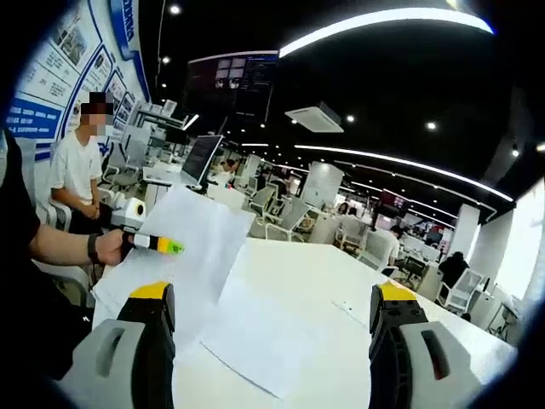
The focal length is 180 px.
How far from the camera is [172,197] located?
35.3 centimetres

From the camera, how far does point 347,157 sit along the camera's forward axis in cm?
477.5

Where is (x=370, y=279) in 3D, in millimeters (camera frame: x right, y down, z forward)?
(464, 349, 712)

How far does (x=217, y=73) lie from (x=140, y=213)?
0.790 m

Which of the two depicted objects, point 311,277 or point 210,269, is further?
point 311,277

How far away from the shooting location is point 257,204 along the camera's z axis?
10.080 ft

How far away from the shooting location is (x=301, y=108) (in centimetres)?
299.6

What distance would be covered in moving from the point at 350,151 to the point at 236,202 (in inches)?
139.53

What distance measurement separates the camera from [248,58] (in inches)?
24.17

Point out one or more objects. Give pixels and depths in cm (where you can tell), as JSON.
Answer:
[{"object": "single loose sheet", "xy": [255, 333], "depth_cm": 26.9}, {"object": "seated person", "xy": [77, 161]}, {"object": "white table", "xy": [314, 282], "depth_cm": 55.8}, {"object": "laptop", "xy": [201, 158], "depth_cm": 78.6}]

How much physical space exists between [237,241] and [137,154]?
472.9 cm

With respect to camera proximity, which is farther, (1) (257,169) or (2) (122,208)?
(1) (257,169)

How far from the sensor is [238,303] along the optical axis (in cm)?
34.2

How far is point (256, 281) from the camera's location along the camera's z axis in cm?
46.0

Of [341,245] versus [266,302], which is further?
[341,245]

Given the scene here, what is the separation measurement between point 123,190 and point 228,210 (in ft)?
9.893

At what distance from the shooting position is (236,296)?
0.362m

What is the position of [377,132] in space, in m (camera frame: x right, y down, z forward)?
(2.210, -1.562, 3.066)
